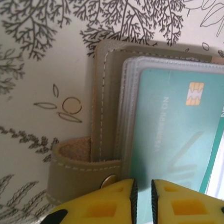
How far forward until the jaws are level with the teal card @ 178,132 in centimetres? Reply in plain English. Answer: The teal card @ 178,132 is 1.2 cm ahead.
Tell the distance of the fingers tips to the open card holder @ 102,98. (Unit: centimetres) Reply in plain English. Answer: 4.8 cm away.
Please give the horizontal and the vertical move that line up the jaws with the teal card @ 178,132. (Unit: centimetres) Reply in plain English. Answer: Jog 1.7 cm right and 2.4 cm up.
